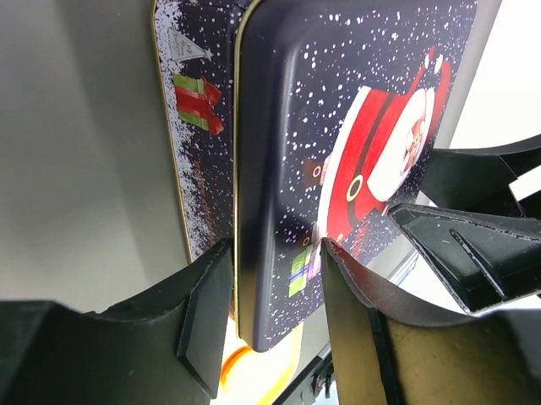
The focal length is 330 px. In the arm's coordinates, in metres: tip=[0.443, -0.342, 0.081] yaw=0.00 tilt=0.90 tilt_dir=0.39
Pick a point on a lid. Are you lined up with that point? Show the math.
Lid: at (279, 168)
Spot straight below the gripper: (276, 245)
Offset right in the picture ~ -0.014 m
Offset up in the picture ~ 0.048 m
Picture right, in the arm's axes = (cos(yaw), sin(yaw)) = (cos(0.00), sin(0.00)) = (1.000, 0.000)
Picture up, in the arm's axes = (-sin(yaw), cos(yaw)) = (0.000, 1.000)
Move = offset right * picture right + offset up * picture up = -0.014 * (1.000, 0.000) + 0.048 * (0.000, 1.000) = (-0.014, 0.048) m
Goal = tip + move = (0.443, -0.342) + (-0.014, 0.048) = (0.429, -0.294) m
Distance to move = sqrt((-0.014)**2 + 0.048**2) = 0.050 m
Lined up (within 0.02 m)? 0.050 >= 0.02, so no
